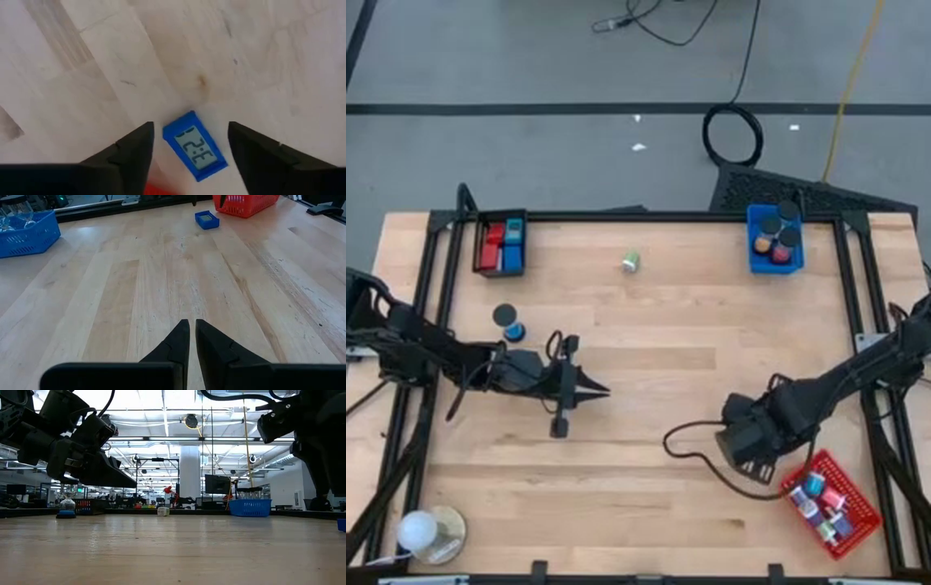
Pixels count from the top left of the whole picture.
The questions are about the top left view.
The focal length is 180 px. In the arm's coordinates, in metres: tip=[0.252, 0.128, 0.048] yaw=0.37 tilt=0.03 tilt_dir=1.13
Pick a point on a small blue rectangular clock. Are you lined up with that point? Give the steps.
Small blue rectangular clock: pixel (196, 146)
Where the gripper would land: (184, 99)
Error right in the image ≈ 0.011 m
Error up in the image ≈ -0.041 m
Image right, in the arm's axes = (cos(yaw), sin(yaw)) = (cos(0.37), sin(0.37)) = (0.932, 0.362)
Image up, in the arm's axes = (-sin(yaw), cos(yaw)) = (-0.362, 0.932)
Move = error right × image right + error up × image up = 0.011 × (0.932, 0.362) + (-0.041) × (-0.362, 0.932) = (0.025, -0.034) m
New position = tip + move = (0.252, 0.128) + (0.025, -0.034) = (0.277, 0.094) m
Length of the move = √(0.025² + (-0.034)²) = 0.042 m
Lined up (within 0.02 m)? 0.042 ≥ 0.02, so no
